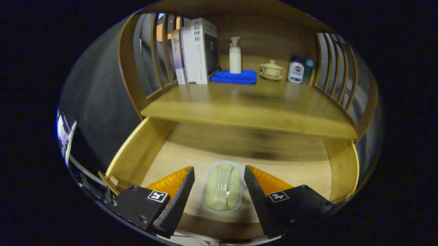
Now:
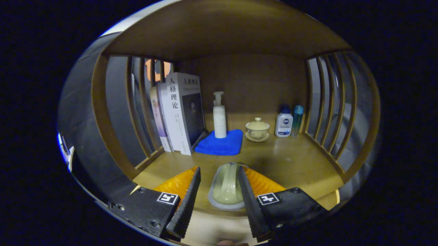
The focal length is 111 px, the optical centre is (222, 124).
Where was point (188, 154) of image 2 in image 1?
[204, 83]
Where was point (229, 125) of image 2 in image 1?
[244, 66]
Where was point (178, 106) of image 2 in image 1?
[200, 39]
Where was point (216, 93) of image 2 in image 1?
[232, 38]
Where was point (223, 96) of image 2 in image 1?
[239, 41]
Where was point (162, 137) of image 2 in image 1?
[178, 69]
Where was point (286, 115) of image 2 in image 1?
[298, 64]
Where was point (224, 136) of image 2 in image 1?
[239, 72]
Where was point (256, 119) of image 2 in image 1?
[271, 61]
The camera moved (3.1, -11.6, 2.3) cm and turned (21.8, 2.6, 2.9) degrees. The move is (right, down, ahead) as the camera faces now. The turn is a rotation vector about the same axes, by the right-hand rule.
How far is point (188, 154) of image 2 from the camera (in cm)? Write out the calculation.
Same point in image 1: (204, 83)
Lens distortion: too large to triangulate
Depth ≈ 31.4 cm
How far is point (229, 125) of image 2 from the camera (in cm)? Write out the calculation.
Same point in image 1: (244, 66)
Lens distortion: too large to triangulate
Depth ≈ 44.2 cm
